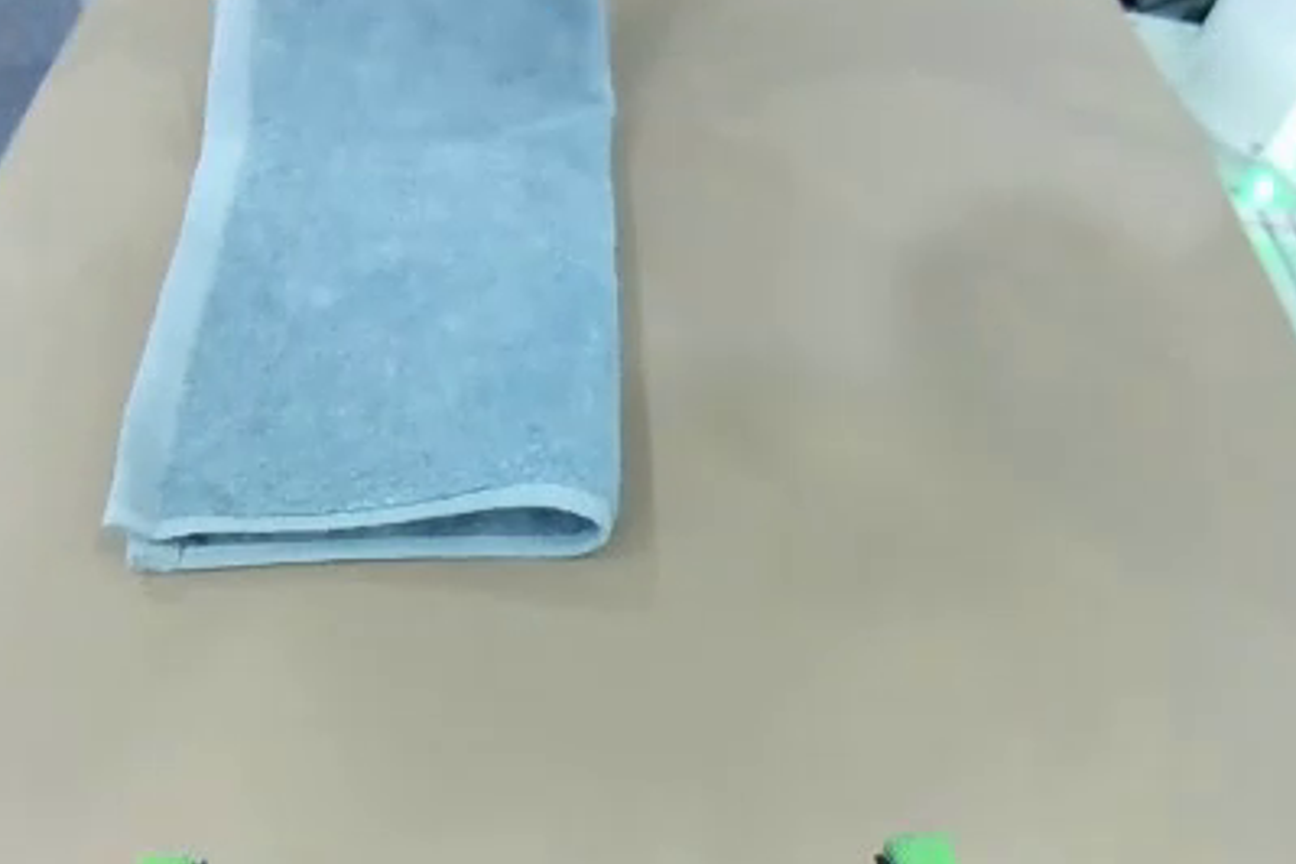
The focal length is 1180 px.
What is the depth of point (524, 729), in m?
0.35
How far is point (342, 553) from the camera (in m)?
0.38
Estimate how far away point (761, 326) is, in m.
0.44
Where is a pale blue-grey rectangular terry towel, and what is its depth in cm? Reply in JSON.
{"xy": [375, 378], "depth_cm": 42.3}
